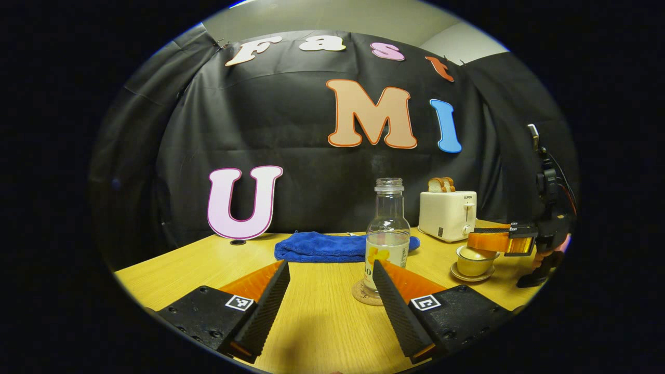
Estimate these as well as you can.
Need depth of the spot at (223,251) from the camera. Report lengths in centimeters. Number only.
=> 35.1
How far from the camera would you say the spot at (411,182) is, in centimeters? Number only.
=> 55.8
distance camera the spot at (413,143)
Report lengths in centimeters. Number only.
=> 54.9
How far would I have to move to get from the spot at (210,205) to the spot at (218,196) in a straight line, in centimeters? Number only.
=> 5.2
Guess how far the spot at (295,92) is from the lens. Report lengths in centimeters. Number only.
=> 52.8
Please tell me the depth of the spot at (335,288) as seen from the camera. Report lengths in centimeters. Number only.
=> 22.3
